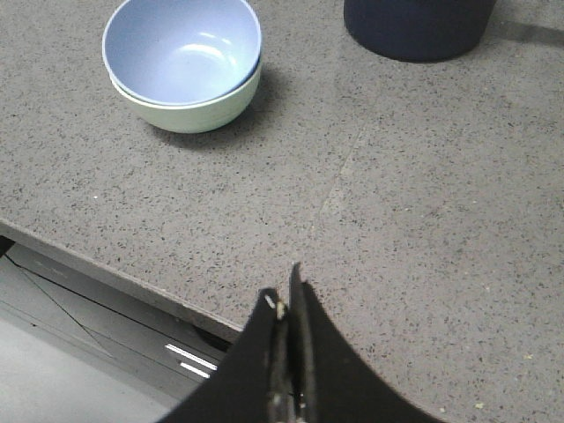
**Question:** Is it point <89, 184> or point <371, 329> that's farther from the camera?
**Answer:** Of point <89, 184> and point <371, 329>, the camera is farther from point <89, 184>.

**Question:** What's the distance from my viewpoint to point <409, 27> in centimeters?
**Answer:** The distance from the camera to point <409, 27> is 42.7 centimetres.

**Question:** Which is further off, point <297, 325> or point <59, 182>?
**Answer:** Of the two, point <297, 325> and point <59, 182>, the farther is point <59, 182>.

**Question:** Could you figure out which of point <214, 218> and point <27, 351> is farther away?
**Answer:** Between point <214, 218> and point <27, 351>, the one lying at greater depth is point <27, 351>.

